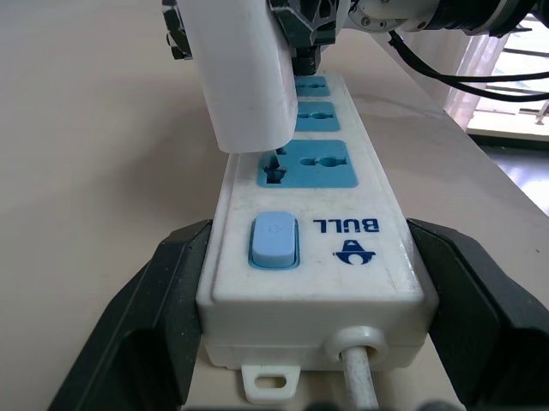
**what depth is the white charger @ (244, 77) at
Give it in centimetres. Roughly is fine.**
8

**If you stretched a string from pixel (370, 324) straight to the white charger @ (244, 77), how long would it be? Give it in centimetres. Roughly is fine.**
7

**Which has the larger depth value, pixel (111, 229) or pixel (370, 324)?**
pixel (111, 229)

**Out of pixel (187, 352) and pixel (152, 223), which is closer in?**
pixel (187, 352)

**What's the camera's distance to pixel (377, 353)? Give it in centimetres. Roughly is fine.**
8

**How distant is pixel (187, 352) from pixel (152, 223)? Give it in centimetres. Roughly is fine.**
8

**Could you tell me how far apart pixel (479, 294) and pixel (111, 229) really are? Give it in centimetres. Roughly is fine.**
13

